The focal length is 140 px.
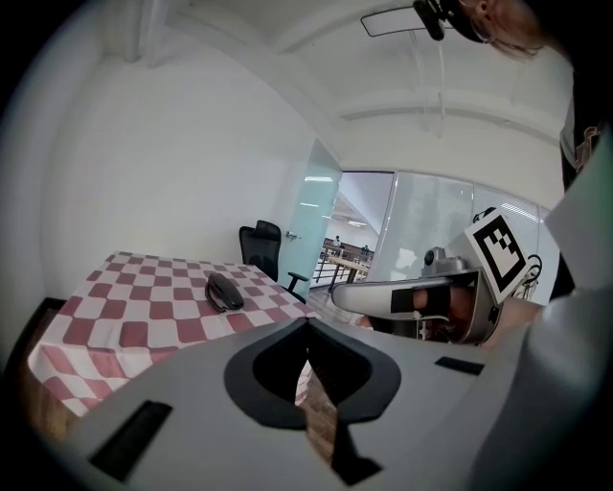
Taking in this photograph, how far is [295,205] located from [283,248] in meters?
0.564

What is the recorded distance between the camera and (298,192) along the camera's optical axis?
1.764 m

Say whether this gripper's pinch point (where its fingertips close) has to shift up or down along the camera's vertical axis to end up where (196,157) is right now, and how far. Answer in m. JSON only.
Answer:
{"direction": "up", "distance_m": 0.769}

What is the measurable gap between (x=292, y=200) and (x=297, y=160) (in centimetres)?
51.5

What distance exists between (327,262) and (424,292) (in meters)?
3.185

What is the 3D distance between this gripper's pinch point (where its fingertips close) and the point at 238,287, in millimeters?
571

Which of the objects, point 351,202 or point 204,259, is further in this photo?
point 351,202

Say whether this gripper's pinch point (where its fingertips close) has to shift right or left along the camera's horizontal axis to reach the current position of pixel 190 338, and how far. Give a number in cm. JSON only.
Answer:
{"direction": "left", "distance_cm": 27.3}

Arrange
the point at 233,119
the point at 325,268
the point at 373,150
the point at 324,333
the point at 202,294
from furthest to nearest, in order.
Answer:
1. the point at 325,268
2. the point at 373,150
3. the point at 233,119
4. the point at 202,294
5. the point at 324,333

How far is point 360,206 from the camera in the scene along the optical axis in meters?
2.615

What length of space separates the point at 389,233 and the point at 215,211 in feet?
6.794

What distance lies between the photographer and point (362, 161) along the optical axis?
2.113 m

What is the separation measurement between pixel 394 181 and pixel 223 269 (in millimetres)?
2325

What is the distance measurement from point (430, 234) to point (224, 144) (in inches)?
97.67

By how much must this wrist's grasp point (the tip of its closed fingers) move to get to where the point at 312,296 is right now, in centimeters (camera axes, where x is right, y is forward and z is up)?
(10.1, 263.2, -93.7)

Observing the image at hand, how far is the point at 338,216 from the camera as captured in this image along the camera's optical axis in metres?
3.188

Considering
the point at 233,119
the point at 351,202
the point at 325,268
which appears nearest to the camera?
the point at 233,119

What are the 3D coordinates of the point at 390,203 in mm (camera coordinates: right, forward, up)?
(1183, 1852, 607)

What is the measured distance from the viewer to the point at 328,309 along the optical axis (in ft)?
7.752

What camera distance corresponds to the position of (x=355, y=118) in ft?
7.212

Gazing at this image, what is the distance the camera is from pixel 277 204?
1630 mm

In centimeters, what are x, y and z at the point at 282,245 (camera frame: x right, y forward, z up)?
(-30.8, 176.0, 0.4)

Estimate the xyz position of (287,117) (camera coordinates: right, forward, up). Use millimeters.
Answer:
(-225, 1348, 1502)

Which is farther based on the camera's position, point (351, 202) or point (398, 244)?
point (351, 202)

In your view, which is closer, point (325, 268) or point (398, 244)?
point (398, 244)

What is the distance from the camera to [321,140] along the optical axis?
1.817 meters

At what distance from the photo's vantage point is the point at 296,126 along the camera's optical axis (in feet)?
4.834
